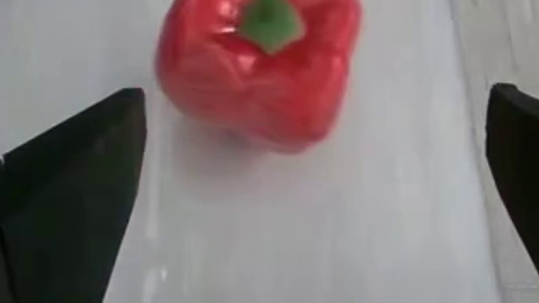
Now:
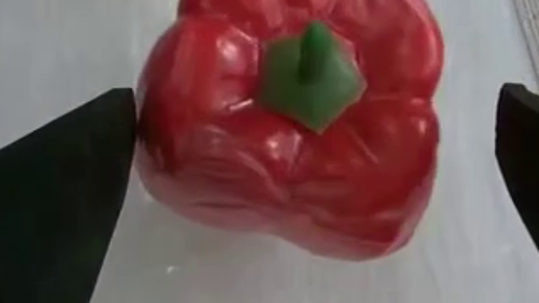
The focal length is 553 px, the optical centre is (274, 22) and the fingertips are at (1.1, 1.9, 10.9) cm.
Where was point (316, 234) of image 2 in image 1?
[265, 121]
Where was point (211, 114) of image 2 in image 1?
[204, 32]
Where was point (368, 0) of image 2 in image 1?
out of view
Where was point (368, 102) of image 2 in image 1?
[305, 42]
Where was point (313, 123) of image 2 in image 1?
[266, 47]
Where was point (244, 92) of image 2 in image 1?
[227, 23]
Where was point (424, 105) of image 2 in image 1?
[341, 49]
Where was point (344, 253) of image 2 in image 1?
[285, 140]
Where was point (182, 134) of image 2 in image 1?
[185, 42]
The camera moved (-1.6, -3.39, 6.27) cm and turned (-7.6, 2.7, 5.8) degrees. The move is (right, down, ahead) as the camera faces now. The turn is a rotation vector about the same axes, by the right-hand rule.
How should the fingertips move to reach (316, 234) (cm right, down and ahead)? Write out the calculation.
Same point in image 1: (265, 121)
Lens distortion: small
Without the rotation = (265, 121) rotated by (7.6, -2.7, -5.8) degrees = (245, 49)
Shift in y = 49 - 234 = -185 px
Pixels from centre = 49 - 22 = 27 px
Depth = (focal length * move down - pixels from centre * move ahead) / shift = (553 * (-3.39) - 27 * 6.27) / (-185) = (-1874.67 - 169.29) / (-185) = -2043.96 / (-185) = 11.0 cm
Right of the camera = (x - centre x) * depth / focal length = (316 - 274) * 11.0 / 553 = 0.8 cm
Down from the camera = (y - centre y) * depth / focal length = (234 - 22) * 11.0 / 553 = 4.2 cm
Offset = (right, down, depth) - fingertips = (0.8, 4.2, 11.0) - (1.1, 1.9, 10.9) = (-0.3, 2.3, 0.1) cm
If I closed now, would that point be between the fingertips? no
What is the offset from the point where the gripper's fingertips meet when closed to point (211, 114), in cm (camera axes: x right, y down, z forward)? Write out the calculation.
Same point in image 1: (204, 32)
Lens distortion: small
Without the rotation = (204, 32) rotated by (7.6, -2.7, -5.8) degrees = (175, -33)
Shift in y = -33 - 114 = -147 px
Pixels from centre = -33 - 22 = -55 px
Depth = (focal length * move down - pixels from centre * move ahead) / shift = (553 * (-3.39) - (-55) * 6.27) / (-147) = (-1874.67 - (-344.85)) / (-147) = -1529.82 / (-147) = 10.4 cm
Right of the camera = (x - centre x) * depth / focal length = (211 - 274) * 10.4 / 553 = -1.2 cm
Down from the camera = (y - centre y) * depth / focal length = (114 - 22) * 10.4 / 553 = 1.7 cm
Offset = (right, down, depth) - fingertips = (-1.2, 1.7, 10.4) - (1.1, 1.9, 10.9) = (-2.3, -0.2, -0.5) cm
If I closed now, would that point be between the fingertips? maybe
